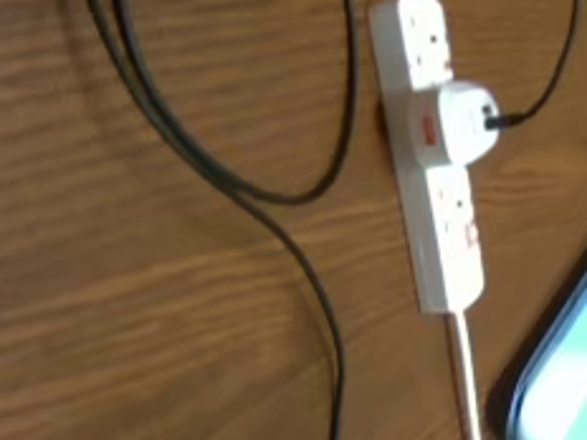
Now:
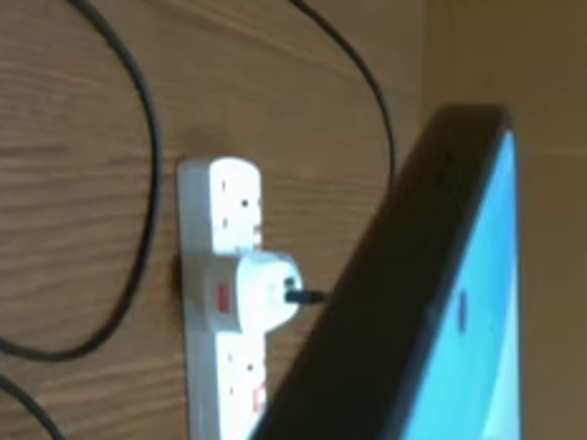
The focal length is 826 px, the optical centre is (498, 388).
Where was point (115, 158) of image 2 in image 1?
[314, 5]
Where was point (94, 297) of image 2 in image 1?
[317, 143]
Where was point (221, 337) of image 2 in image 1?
[430, 173]
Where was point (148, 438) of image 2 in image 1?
[380, 278]
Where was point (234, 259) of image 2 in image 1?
[433, 91]
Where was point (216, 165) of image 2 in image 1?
[403, 2]
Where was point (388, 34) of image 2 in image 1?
out of view
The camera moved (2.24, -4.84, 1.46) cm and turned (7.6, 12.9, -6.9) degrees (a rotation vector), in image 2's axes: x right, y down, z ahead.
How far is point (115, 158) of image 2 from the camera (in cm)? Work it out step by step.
Same point in image 1: (314, 5)
Lens distortion: small
Without the rotation = (314, 5) rotated by (-7.6, -12.9, 6.9) degrees = (165, 79)
Parallax in y = 79 − 158 = -79 px
Pixels from centre = 79 − 388 = -309 px
Depth = (focal length × move down − pixels from centre × move ahead) ÷ parallax = (826 × (-4.84) − (-309) × 1.46) ÷ (-79) = (-3997.84 − (-451.14)) ÷ (-79) = -3546.7 ÷ (-79) = 44.9 cm
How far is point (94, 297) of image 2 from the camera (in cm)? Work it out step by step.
Same point in image 1: (317, 143)
Lens distortion: small
Without the rotation = (317, 143) rotated by (-7.6, -12.9, 6.9) degrees = (145, 213)
Parallax in y = 213 − 297 = -84 px
Pixels from centre = 213 − 388 = -175 px
Depth = (focal length × move down − pixels from centre × move ahead) ÷ parallax = (826 × (-4.84) − (-175) × 1.46) ÷ (-84) = (-3997.84 − (-255.5)) ÷ (-84) = -3742.34 ÷ (-84) = 44.6 cm
